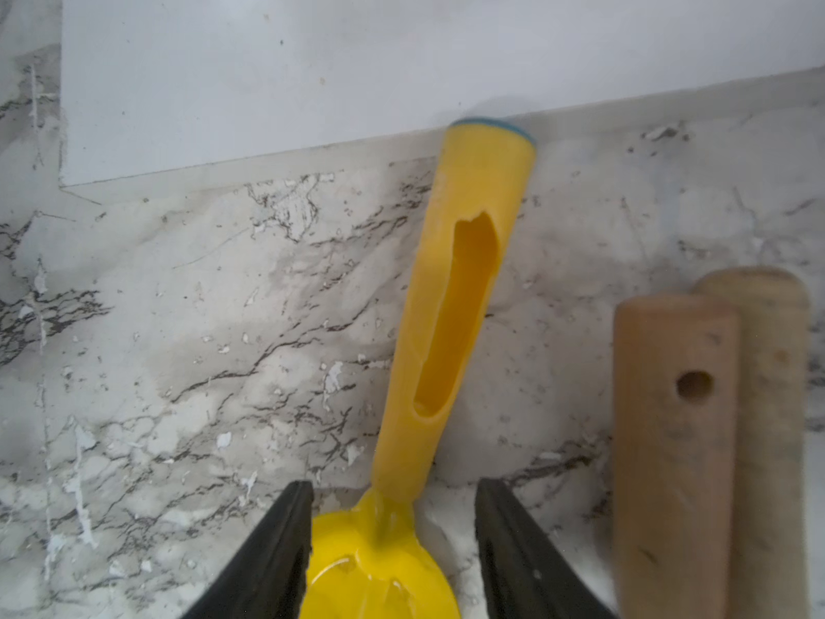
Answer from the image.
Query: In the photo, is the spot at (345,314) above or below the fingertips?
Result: above
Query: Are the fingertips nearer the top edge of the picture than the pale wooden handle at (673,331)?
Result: no
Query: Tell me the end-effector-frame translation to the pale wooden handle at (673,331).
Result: right: 61 millimeters, up: 50 millimeters, forward: 2 millimeters
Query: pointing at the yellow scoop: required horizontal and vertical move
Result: left: 4 millimeters, down: 33 millimeters
